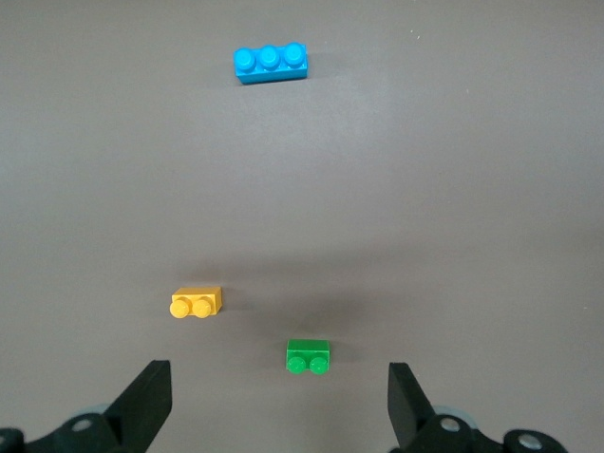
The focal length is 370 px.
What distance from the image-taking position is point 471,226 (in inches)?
21.45

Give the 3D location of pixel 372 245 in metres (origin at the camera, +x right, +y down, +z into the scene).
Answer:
(0.106, 0.029, 0.550)

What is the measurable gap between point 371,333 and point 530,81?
43.4 centimetres

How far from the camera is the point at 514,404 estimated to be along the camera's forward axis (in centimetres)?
58.2

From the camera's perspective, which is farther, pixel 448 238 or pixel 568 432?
pixel 568 432

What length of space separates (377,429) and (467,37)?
610 mm

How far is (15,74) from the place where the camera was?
521mm

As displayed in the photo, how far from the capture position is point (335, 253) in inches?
21.73

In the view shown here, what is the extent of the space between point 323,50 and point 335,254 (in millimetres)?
290

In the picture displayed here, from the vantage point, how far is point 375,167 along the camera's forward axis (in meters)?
0.535

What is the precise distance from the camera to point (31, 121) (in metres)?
0.529

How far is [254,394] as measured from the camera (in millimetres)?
584

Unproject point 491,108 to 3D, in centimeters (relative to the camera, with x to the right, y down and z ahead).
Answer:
(27.1, -16.8, 52.2)

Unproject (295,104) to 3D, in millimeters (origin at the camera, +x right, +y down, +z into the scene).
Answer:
(-9, -172, 524)

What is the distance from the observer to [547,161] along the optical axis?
0.531 m

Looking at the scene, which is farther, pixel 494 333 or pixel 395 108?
pixel 494 333

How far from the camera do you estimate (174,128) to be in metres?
0.530

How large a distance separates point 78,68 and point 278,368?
0.530 metres

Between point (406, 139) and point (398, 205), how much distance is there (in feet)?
0.316

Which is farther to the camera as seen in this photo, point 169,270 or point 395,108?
point 169,270

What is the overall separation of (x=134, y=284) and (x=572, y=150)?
2.232 ft
